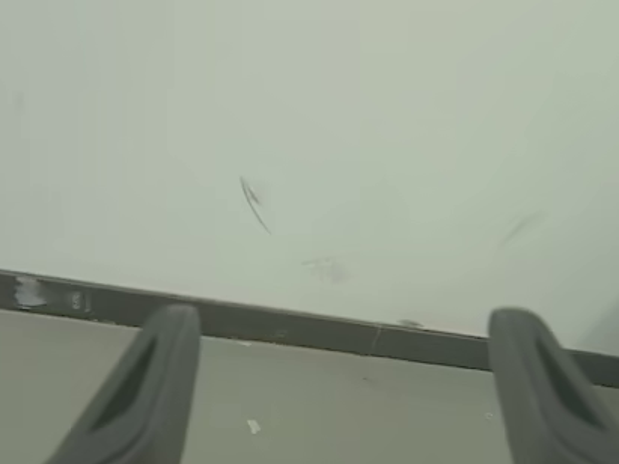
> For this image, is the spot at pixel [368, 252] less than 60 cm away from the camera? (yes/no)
no
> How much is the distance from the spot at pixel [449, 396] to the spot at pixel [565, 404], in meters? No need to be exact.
about 0.72 m
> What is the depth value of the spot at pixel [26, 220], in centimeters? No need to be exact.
about 70 cm
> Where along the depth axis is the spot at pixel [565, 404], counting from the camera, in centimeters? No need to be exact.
about 9 cm
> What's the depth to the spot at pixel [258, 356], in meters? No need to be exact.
about 0.77 m
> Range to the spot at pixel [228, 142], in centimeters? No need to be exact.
about 65 cm
